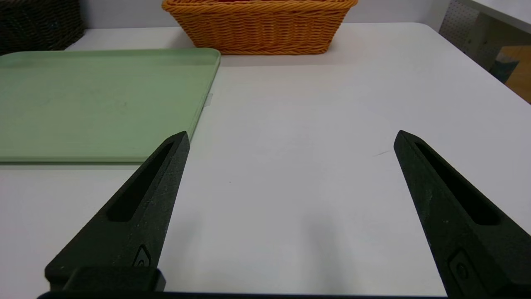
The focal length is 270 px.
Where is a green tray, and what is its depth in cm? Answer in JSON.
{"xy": [94, 104], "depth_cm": 35.0}
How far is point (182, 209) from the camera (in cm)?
22.6
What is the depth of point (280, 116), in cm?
32.1
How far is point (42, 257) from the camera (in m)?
0.196
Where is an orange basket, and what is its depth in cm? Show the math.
Location: (259, 27)
Opposite edges: (182, 27), (338, 27)
Span in the image = 338 − 182 = 156 px
Actual span ≈ 24.1 cm
Distance from the camera = focal length × actual span ÷ span in the image = 270 × 24.1 ÷ 156 = 41.7 cm
